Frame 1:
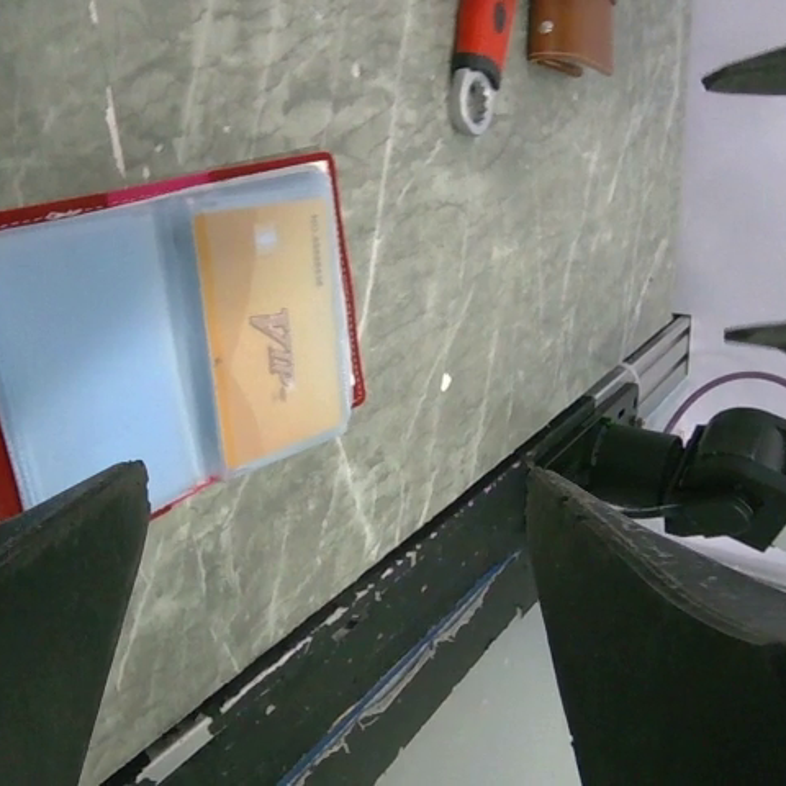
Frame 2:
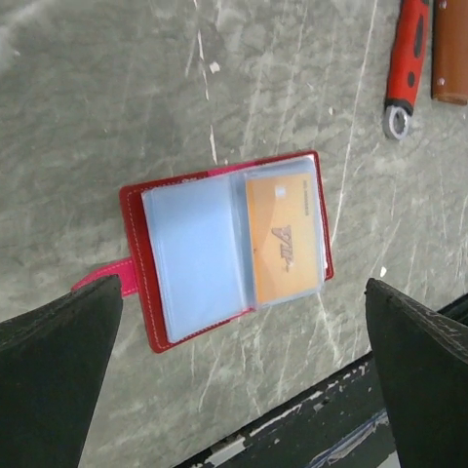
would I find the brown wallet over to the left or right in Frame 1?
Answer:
right
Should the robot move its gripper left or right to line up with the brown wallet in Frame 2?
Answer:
right
